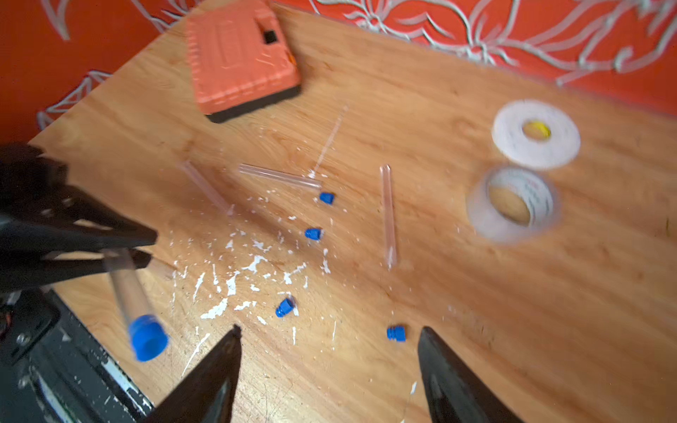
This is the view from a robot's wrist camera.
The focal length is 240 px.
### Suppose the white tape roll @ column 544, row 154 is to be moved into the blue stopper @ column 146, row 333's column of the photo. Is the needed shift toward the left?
yes

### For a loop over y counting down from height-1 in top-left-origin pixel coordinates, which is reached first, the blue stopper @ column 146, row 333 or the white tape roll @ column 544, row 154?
the blue stopper

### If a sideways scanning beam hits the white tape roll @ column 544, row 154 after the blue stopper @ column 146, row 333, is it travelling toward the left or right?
right

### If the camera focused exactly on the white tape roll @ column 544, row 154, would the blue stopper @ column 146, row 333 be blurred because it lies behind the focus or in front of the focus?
in front of the focus

